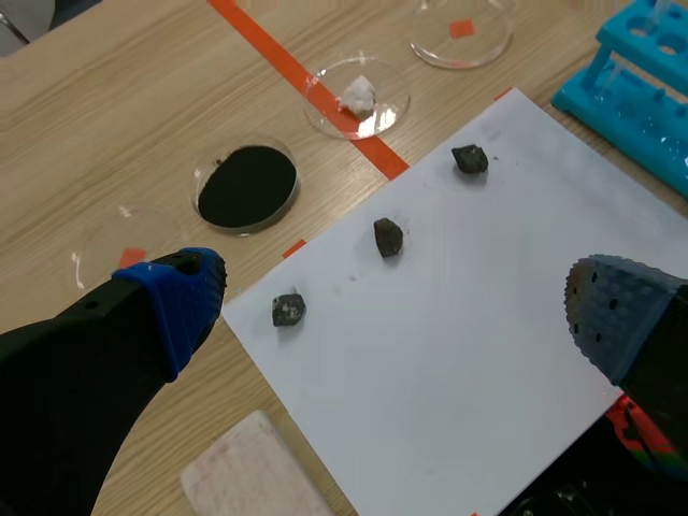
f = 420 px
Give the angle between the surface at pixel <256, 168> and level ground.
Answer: 2 deg
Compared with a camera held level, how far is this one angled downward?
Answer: 66 deg
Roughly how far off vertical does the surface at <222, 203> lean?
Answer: 87 deg
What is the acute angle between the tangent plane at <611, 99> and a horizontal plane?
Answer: 3 deg
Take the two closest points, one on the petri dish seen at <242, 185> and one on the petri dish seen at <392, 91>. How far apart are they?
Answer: 32 mm
